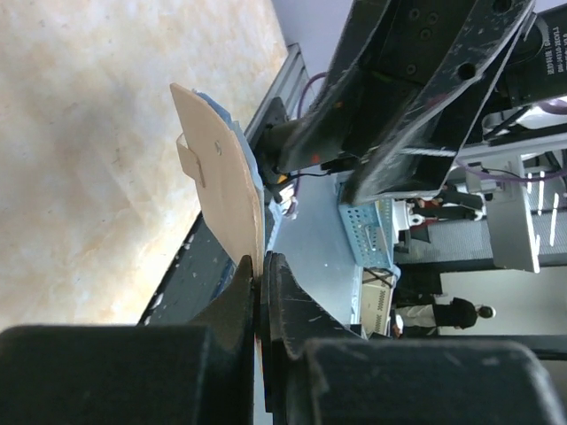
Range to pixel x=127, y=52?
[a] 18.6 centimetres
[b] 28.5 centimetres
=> b
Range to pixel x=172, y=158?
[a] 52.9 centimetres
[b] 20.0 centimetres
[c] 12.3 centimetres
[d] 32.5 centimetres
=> d
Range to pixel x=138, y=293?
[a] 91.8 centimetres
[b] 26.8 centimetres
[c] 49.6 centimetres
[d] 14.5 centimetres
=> b
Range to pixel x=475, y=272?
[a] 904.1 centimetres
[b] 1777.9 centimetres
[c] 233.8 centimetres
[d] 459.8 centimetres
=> d
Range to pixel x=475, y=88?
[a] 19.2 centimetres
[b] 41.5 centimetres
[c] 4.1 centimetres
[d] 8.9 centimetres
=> a
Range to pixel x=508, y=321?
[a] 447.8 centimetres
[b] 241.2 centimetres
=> a
